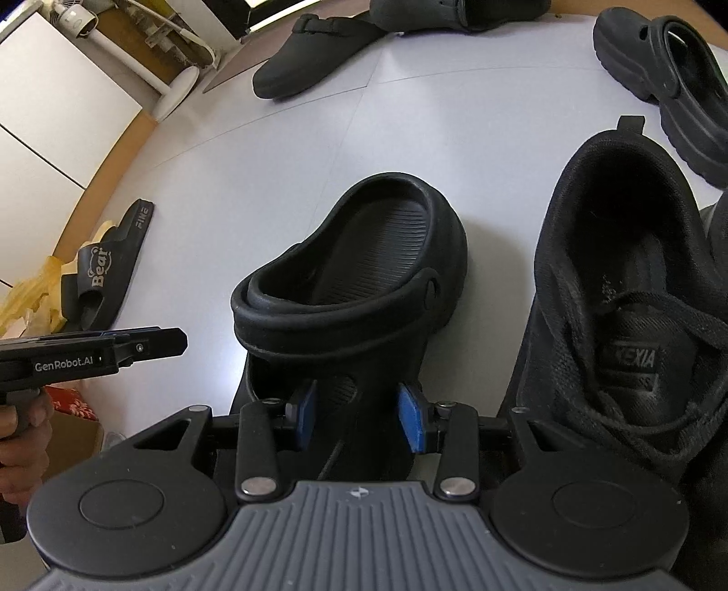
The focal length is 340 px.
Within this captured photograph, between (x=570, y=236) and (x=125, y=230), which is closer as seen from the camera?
(x=570, y=236)

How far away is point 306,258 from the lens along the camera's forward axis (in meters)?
0.188

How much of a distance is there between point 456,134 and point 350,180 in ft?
0.381

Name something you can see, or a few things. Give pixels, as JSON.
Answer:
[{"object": "black lace-up sneaker", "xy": [624, 291]}, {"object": "yellow bag", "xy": [27, 296]}, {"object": "black clog", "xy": [364, 268]}]

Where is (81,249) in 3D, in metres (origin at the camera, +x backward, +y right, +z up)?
(-0.432, -0.483, 0.103)

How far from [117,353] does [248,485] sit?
13.7 centimetres

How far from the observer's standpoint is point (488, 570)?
0.036m

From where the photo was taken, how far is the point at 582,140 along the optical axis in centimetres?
22.8

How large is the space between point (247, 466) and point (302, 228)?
0.932 feet

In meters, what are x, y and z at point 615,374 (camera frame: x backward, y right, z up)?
(-0.104, 0.102, -0.026)

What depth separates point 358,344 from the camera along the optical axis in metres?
0.128

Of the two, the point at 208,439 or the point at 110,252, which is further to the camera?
the point at 110,252

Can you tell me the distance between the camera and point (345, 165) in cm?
33.5

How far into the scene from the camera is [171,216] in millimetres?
485

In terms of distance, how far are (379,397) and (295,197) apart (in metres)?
0.275

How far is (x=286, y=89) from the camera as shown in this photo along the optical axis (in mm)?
447

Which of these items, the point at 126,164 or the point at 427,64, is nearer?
the point at 427,64

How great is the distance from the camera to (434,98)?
32.4 centimetres
